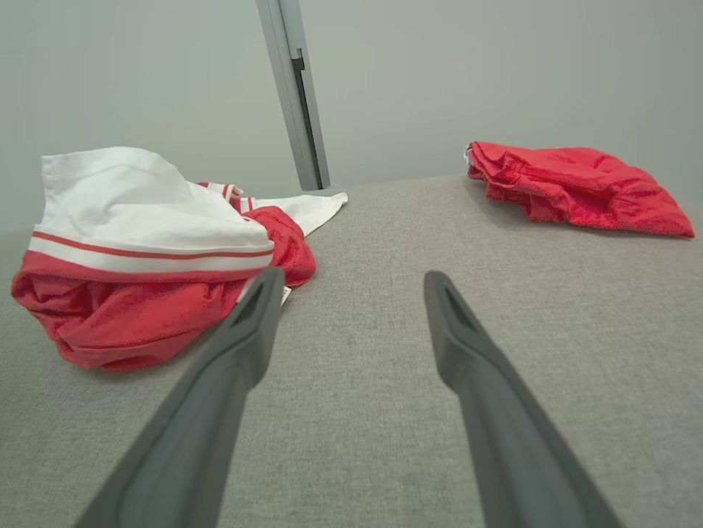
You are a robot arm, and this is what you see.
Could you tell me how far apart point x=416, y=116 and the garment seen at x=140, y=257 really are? approx. 57.2cm
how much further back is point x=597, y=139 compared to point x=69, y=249 approx. 45.1cm
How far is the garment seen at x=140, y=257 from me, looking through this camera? approx. 20.1cm
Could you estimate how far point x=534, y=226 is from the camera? approx. 30.1cm
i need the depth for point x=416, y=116 approx. 64.9cm
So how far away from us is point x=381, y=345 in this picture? approx. 21.7cm
